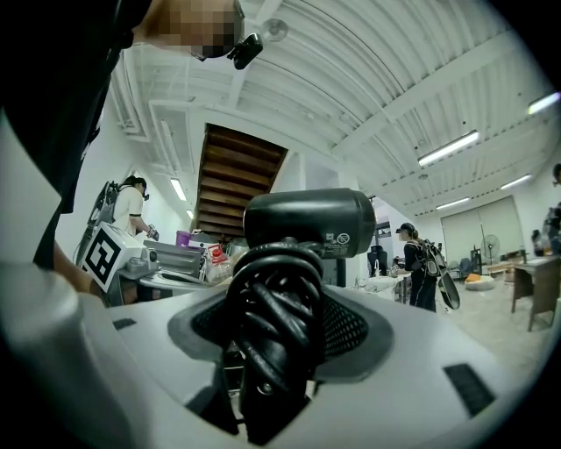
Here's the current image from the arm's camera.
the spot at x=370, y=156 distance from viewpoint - 200.9 centimeters
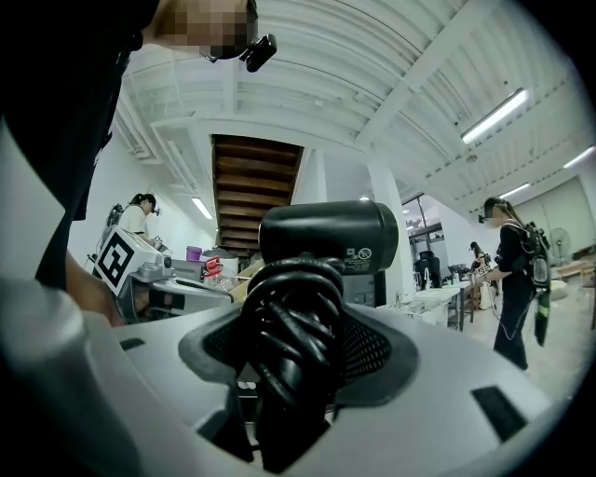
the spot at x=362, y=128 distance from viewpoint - 151.8 centimeters
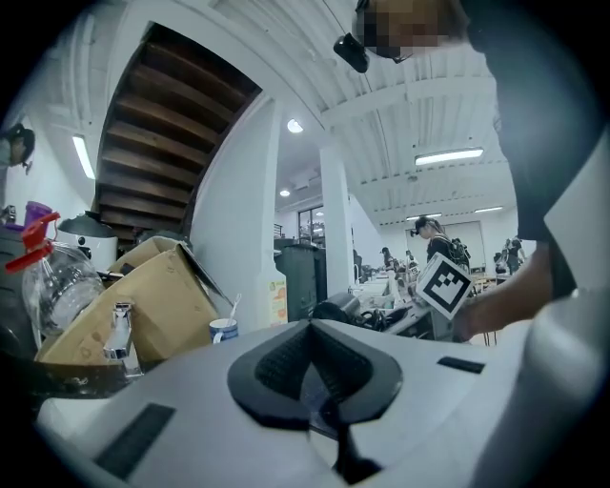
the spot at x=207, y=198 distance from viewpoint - 154.7 centimeters
